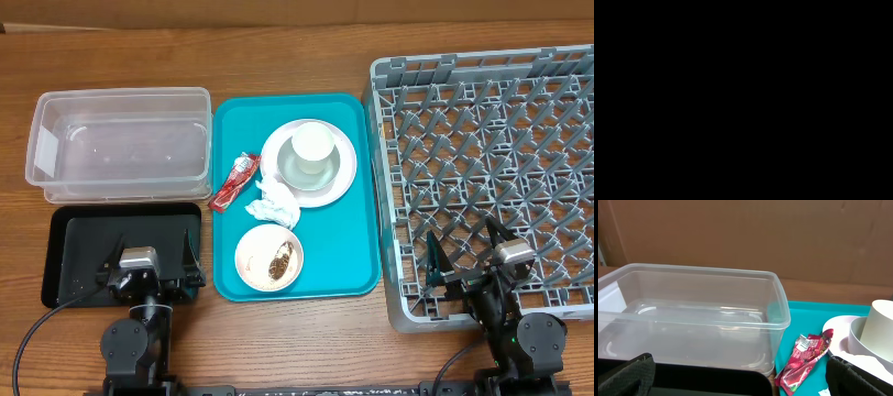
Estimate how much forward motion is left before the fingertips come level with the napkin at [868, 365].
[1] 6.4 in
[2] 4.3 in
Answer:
[2]
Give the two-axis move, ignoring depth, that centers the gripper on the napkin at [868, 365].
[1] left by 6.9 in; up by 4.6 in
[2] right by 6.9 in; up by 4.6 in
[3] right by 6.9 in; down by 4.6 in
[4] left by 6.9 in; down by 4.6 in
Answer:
[3]
